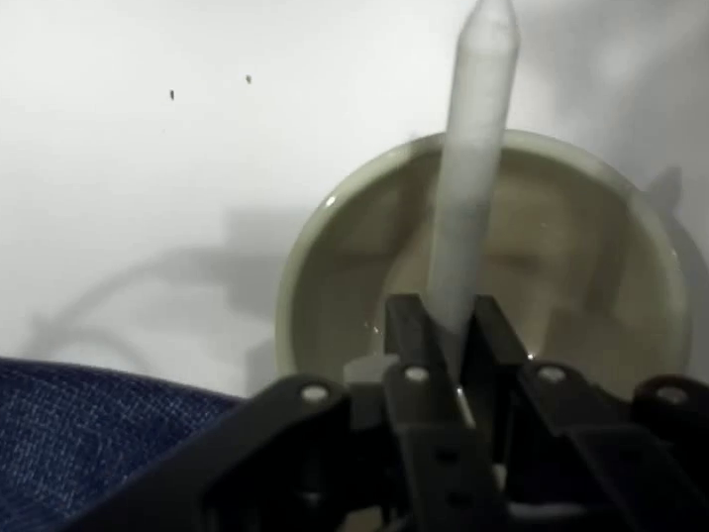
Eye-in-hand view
Compared with the pen near column 475, row 134, the bowl near column 595, row 204 is farther from the lens by 8.2cm.
The vector from the surface at column 83, row 260 to the pen near column 475, row 134 has a length of 20.4cm.
In the comparison between the surface at column 131, row 179 and the surface at column 412, row 443, the closer to the camera is the surface at column 412, row 443.
Of the surface at column 585, row 65 and the surface at column 318, row 232, the one sitting further away is the surface at column 585, row 65.
The image puts the surface at column 83, row 260 at a depth of 29.6cm.
In the comparison between the surface at column 524, row 107 and the surface at column 355, row 430, the closer to the camera is the surface at column 355, row 430.
In the real scene, the surface at column 355, row 430 and the bowl near column 595, row 204 are separated by 13.8cm, point to point.
